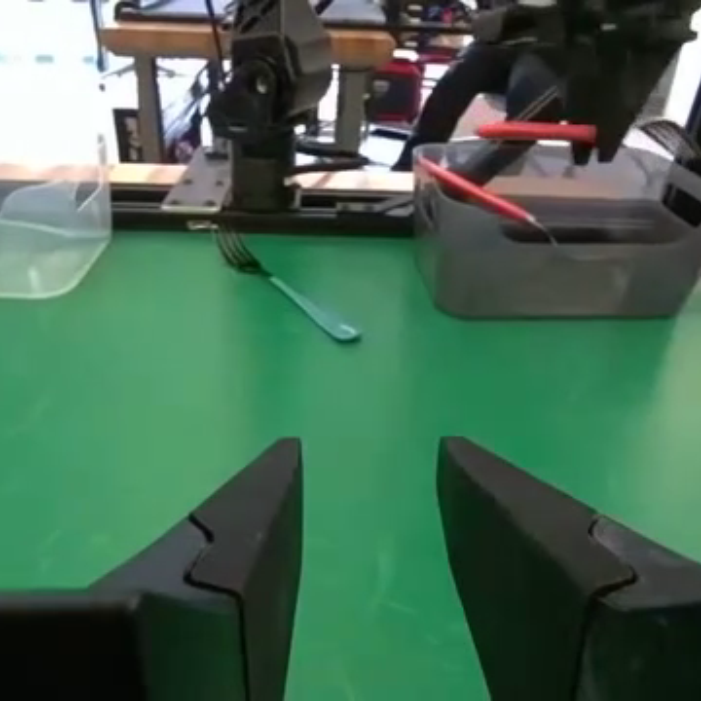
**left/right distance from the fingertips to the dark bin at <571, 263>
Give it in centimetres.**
right by 16

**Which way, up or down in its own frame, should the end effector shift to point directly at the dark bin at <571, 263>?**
down

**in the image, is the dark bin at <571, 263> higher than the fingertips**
yes

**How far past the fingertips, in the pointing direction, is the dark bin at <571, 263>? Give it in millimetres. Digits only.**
308

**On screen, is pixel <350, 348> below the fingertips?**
no

